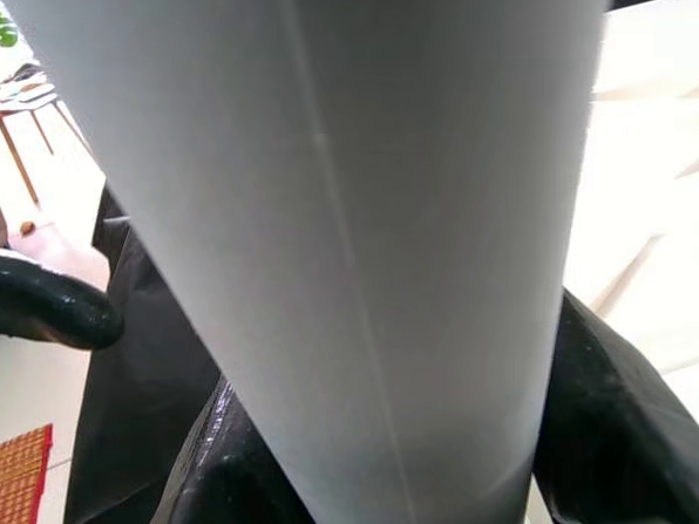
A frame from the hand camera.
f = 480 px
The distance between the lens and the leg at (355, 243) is 0.045 meters.
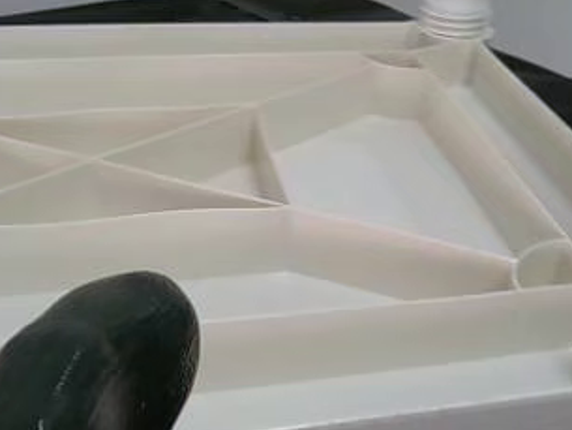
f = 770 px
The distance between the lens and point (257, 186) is 0.325 meters.
